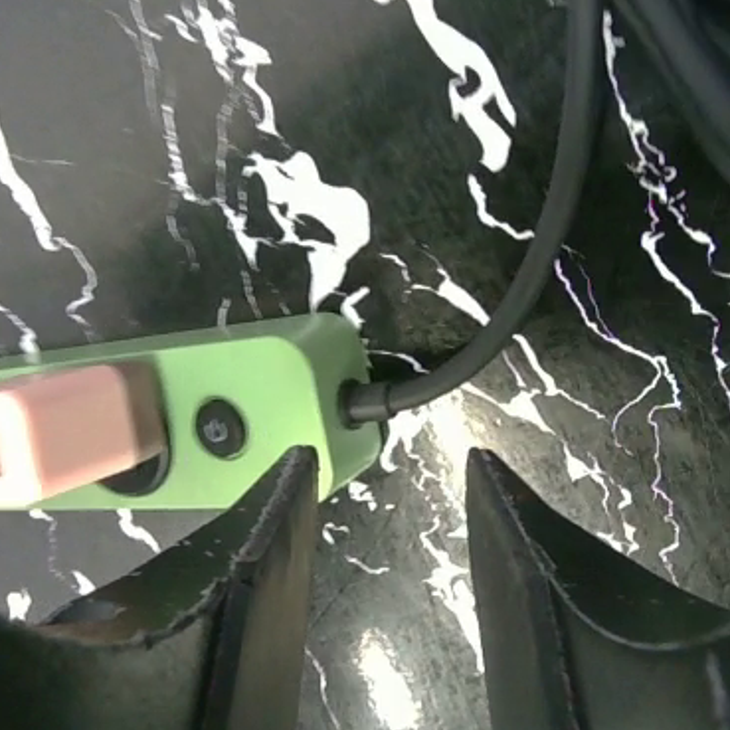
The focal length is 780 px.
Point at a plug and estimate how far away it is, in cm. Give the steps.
Location: (26, 438)
Edge pixels: (19, 377), (48, 496)
Size in the image = √((48 - 19)² + (496 - 377)²) = 122 px
True size ≈ 2.7 cm
Depth = focal length · true size / size in the image = 780 · 2.7 / 122 = 17.3 cm
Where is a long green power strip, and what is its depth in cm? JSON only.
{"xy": [281, 368], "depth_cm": 19.0}
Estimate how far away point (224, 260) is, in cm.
22.4
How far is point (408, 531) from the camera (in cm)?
22.3
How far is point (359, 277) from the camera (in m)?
0.209
